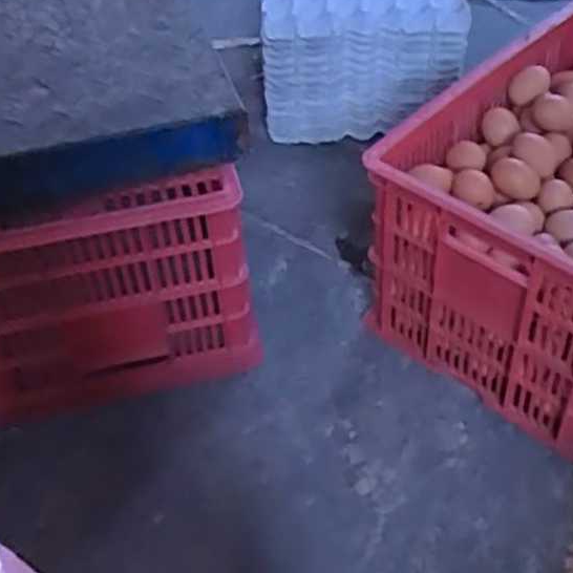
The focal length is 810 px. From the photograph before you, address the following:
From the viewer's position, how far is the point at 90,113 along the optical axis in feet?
2.579

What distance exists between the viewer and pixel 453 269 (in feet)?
2.734

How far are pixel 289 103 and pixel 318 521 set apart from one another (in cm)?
65.5

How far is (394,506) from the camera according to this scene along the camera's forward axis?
0.847 meters

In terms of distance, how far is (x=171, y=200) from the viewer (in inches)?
31.49

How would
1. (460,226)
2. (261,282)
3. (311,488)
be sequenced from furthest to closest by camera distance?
(261,282), (311,488), (460,226)

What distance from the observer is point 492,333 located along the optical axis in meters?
0.851

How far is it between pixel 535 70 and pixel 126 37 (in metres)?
0.481

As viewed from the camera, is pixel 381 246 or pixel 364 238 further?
pixel 364 238

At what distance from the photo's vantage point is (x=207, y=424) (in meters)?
0.923

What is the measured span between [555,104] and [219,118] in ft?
1.347

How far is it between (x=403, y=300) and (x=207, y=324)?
22.7 cm

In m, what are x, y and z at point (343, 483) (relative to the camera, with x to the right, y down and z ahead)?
(0.061, 0.205, 0.868)

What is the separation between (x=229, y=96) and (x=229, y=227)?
0.137 meters

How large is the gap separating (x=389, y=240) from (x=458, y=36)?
41.1 cm

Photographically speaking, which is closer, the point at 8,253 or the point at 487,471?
the point at 8,253

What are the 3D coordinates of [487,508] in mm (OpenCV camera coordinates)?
(206, 226, 839)

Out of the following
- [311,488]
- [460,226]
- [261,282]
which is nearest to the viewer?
[460,226]

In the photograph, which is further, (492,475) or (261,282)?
(261,282)

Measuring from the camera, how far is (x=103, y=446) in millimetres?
899

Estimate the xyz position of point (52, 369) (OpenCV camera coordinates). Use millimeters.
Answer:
(-259, 91, 930)

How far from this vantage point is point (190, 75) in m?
0.788

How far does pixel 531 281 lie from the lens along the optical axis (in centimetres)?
76.5
